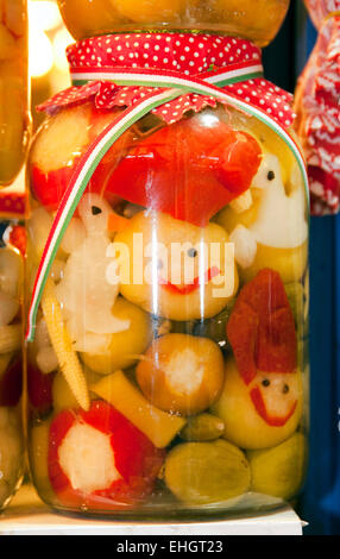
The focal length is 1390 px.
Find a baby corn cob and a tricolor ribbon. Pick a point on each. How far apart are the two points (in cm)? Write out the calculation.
Baby corn cob: at (64, 349), depth ~ 68.7 cm
Tricolor ribbon: at (131, 118), depth ~ 68.2 cm
Difference across the image ~ 11.8 cm
Depth difference = 68.7 - 68.2 = 0.5 cm
Straight-line distance = sqrt(difference across the image**2 + depth difference**2) = sqrt(11.8**2 + 0.5**2) = 11.8 cm
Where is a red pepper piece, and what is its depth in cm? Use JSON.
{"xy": [188, 170], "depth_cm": 68.1}
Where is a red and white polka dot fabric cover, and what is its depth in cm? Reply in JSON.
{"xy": [169, 60], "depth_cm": 69.6}
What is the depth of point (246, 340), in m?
0.692
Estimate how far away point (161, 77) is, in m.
0.695
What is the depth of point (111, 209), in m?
0.685
